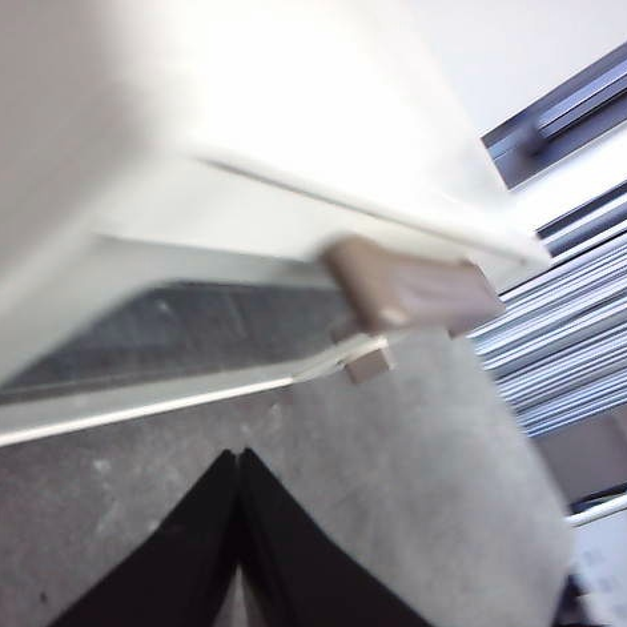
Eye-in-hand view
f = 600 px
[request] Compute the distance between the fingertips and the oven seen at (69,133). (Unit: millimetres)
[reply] 71
